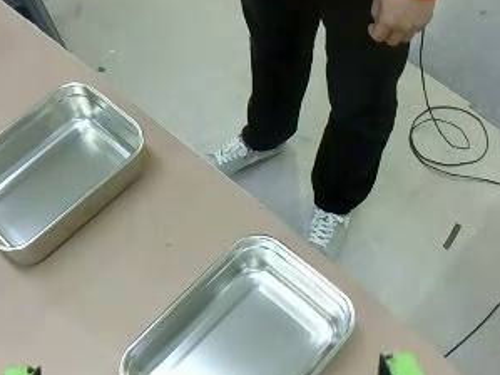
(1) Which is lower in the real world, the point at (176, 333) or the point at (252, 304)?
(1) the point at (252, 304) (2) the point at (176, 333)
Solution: 1
